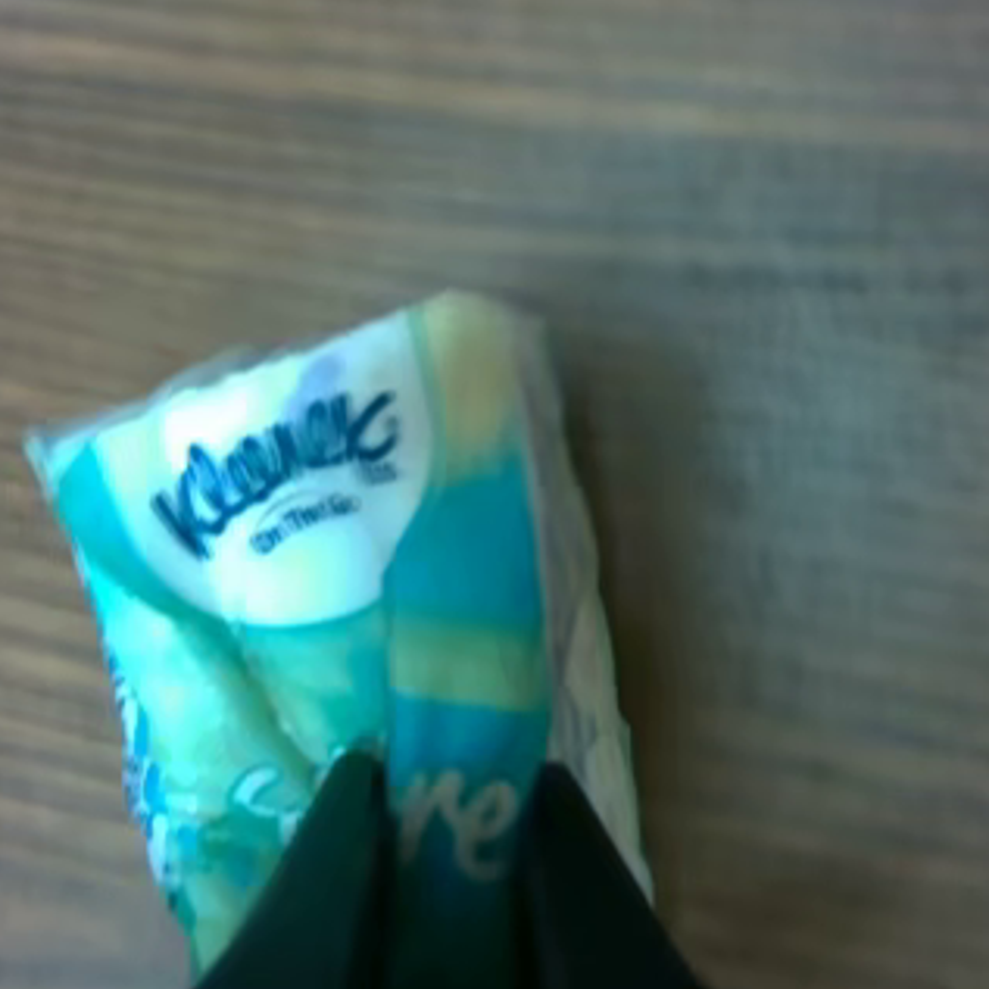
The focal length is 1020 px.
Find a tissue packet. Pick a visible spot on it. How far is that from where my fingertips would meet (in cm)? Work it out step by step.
Where the fingertips would meet: pixel (485, 816), depth ≈ 9.5 cm
Tissue packet: pixel (319, 510), depth ≈ 8.4 cm
Ahead = object depth - fingertip depth = 8.4 - 9.5 = -1.1 cm
Right of the fingertips ≈ -1.4 cm
Down from the fingertips ≈ -2.9 cm
Total distance = √(ahead² + right² + down²) = √((-1.1)² + (-1.4)² + (-2.9)²) = 3.4 cm
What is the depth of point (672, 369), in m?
0.11
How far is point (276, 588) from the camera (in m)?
0.09
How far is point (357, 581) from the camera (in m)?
0.08
